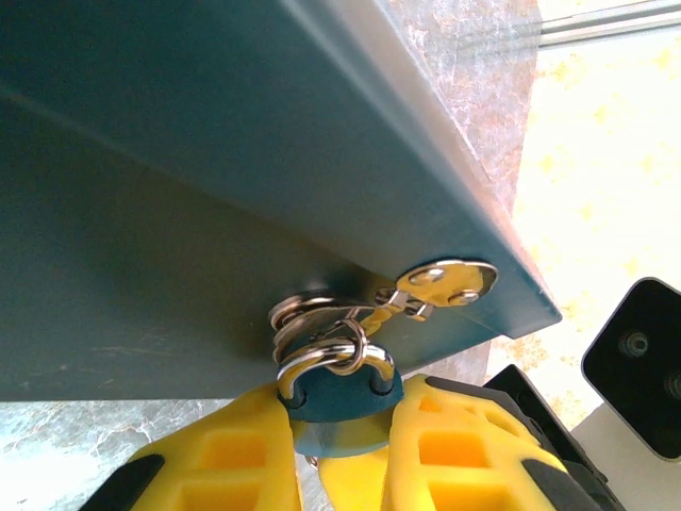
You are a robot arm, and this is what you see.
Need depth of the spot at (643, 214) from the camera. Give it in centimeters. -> About 55.9 centimeters from the camera.
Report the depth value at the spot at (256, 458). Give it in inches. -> About 2.8 inches.
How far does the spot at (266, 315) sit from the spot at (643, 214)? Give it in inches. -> Around 25.5 inches.
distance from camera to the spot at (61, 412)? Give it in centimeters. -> 13.9 centimeters, roughly.
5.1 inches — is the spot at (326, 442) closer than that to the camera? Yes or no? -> Yes
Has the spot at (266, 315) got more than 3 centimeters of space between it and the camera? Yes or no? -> Yes
